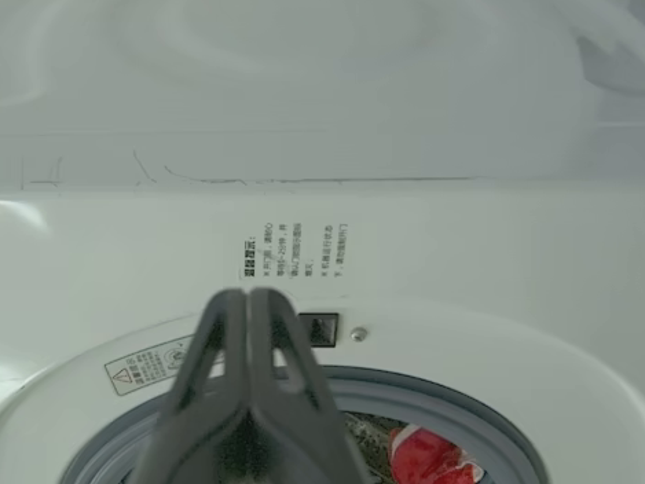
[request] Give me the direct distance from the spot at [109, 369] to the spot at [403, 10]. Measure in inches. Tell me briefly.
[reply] The Euclidean distance from the spot at [109, 369] to the spot at [403, 10] measures 13.8 in.
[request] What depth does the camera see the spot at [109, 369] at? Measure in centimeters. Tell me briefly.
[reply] The spot at [109, 369] has a depth from the camera of 36.5 cm.
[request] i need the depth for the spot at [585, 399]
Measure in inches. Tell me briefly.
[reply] The camera is separated from the spot at [585, 399] by 16.3 in.
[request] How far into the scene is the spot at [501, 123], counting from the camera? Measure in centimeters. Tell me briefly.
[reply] Along the camera's viewing axis, the spot at [501, 123] is 35.3 cm out.
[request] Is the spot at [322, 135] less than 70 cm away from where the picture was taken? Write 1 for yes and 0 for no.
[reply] 1
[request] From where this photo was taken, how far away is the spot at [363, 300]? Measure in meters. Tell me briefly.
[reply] The distance between the lens and the spot at [363, 300] is 0.352 m.
